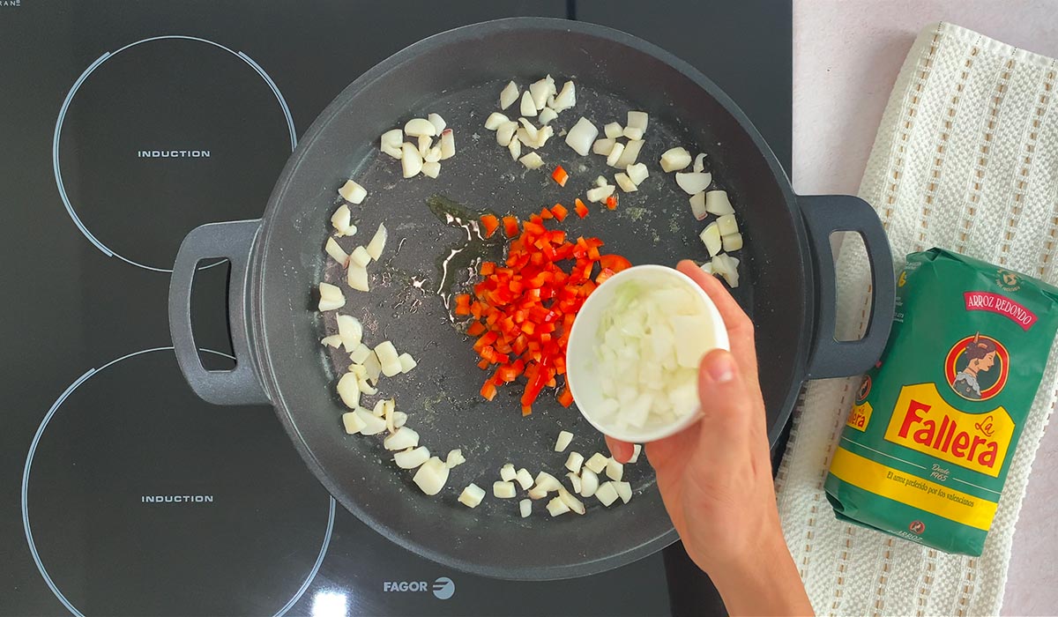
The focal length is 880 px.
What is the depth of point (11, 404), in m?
0.51
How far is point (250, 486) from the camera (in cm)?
52.1
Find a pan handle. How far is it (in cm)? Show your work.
Pixel: (237, 312)
Endpoints: (212, 223), (220, 404)
Span in pixels = √((220 - 212)² + (404 - 223)²) = 181 px
Actual span ≈ 10.1 cm
Depth = focal length × actual span / span in pixels = 880 × 10.1 / 181 = 49.1 cm
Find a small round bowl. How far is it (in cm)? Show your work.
Pixel: (592, 341)
Endpoints: (596, 427), (663, 267)
Span in pixels = √((663 - 596)² + (427 - 267)²) = 173 px
Actual span ≈ 9.2 cm
Depth = focal length × actual span / span in pixels = 880 × 9.2 / 173 = 46.8 cm
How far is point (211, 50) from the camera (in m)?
0.53
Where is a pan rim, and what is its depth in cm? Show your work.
Pixel: (294, 169)
Endpoints: (375, 529), (615, 30)
Span in pixels = √((615 - 375)² + (529 - 30)²) = 554 px
Actual span ≈ 31.5 cm
Depth = focal length × actual span / span in pixels = 880 × 31.5 / 554 = 50.0 cm
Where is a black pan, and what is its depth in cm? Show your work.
Pixel: (428, 325)
Endpoints: (185, 373), (862, 204)
Span in pixels = √((862 - 185)² + (373 - 204)²) = 698 px
Actual span ≈ 43.8 cm
Depth = focal length × actual span / span in pixels = 880 × 43.8 / 698 = 55.2 cm
